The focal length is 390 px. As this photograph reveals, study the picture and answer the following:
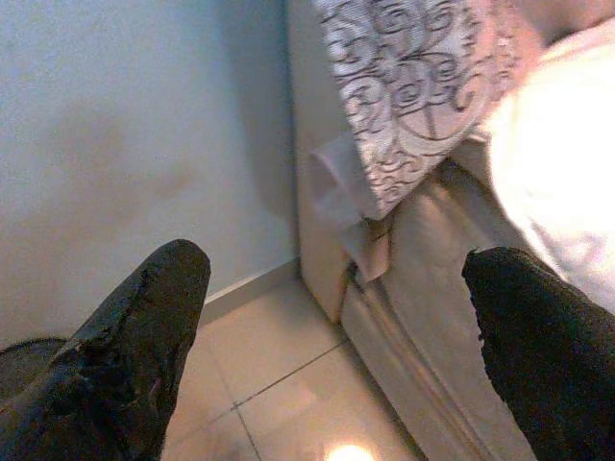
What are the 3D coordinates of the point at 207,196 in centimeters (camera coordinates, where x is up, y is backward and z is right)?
(4.3, -54.8, -14.2)

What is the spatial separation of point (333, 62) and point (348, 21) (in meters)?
0.023

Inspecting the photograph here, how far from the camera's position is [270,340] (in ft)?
2.718

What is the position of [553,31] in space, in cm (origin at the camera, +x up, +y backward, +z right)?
(16.7, -32.9, 21.0)

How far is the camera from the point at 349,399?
2.564 ft

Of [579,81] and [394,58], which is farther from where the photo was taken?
[579,81]

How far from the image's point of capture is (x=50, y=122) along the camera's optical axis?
0.363 meters

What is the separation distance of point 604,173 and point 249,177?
41.3 cm

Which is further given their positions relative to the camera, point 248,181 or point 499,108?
point 248,181

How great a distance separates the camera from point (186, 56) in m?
0.382

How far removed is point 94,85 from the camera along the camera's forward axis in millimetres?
359

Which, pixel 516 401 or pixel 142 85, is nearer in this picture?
pixel 516 401

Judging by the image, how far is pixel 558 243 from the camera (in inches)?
11.17

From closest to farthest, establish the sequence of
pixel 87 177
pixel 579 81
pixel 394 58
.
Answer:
1. pixel 394 58
2. pixel 579 81
3. pixel 87 177

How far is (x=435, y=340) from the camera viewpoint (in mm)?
479

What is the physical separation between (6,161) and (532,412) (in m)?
0.455

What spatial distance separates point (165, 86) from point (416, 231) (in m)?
0.303

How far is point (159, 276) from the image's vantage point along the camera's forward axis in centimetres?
7.9

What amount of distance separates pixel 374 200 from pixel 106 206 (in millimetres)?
340

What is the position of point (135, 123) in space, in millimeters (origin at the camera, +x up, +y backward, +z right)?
(110, -409, -182)

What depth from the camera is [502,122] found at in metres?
0.312

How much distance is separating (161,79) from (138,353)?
38.3cm

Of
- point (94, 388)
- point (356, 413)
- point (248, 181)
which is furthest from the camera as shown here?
point (356, 413)
